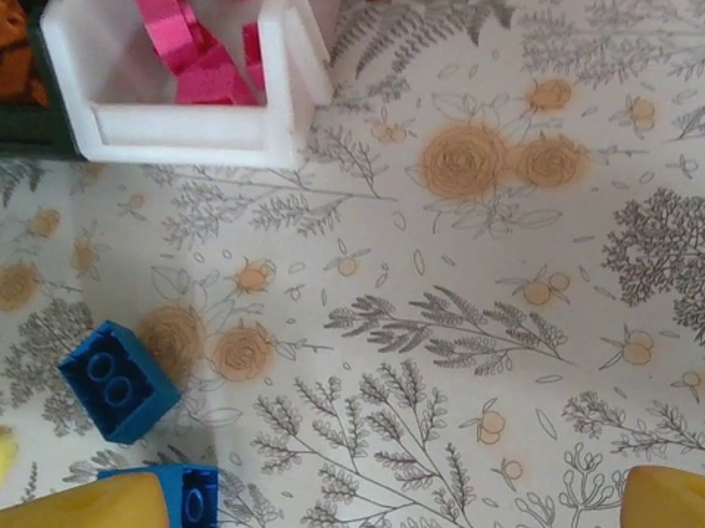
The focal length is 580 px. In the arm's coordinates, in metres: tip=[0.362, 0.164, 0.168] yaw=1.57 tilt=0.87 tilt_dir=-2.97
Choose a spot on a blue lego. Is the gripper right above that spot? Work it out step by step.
Blue lego: pixel (119, 383)
Where the gripper would land: (468, 518)
Gap right in the image ≈ -0.151 m
Gap up in the image ≈ 0.060 m
Image right, in the arm's axes = (cos(yaw), sin(yaw)) = (cos(1.57), sin(1.57)) = (0.001, 1.000)
Image up, in the arm's axes = (-sin(yaw), cos(yaw)) = (-1.000, 0.001)
Move = gap right × image right + gap up × image up = -0.151 × (0.001, 1.000) + 0.060 × (-1.000, 0.001) = (-0.060, -0.151) m
New position = tip + move = (0.362, 0.164) + (-0.060, -0.151) = (0.302, 0.013) m
Distance to move = √((-0.060)² + (-0.151)²) = 0.162 m
Lined up (within 0.02 m)? 0.162 ≥ 0.02, so no
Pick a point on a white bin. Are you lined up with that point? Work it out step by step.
White bin: pixel (115, 86)
Where the gripper would land: (468, 518)
Gap right in the image ≈ -0.169 m
Gap up in the image ≈ 0.218 m
Image right, in the arm's axes = (cos(yaw), sin(yaw)) = (cos(1.57), sin(1.57)) = (0.001, 1.000)
Image up, in the arm's axes = (-sin(yaw), cos(yaw)) = (-1.000, 0.001)
Move = gap right × image right + gap up × image up = -0.169 × (0.001, 1.000) + 0.218 × (-1.000, 0.001) = (-0.218, -0.169) m
New position = tip + move = (0.362, 0.164) + (-0.218, -0.169) = (0.144, -0.005) m
Distance to move = √((-0.218)² + (-0.169)²) = 0.276 m
Lined up (within 0.02 m)? 0.276 ≥ 0.02, so no
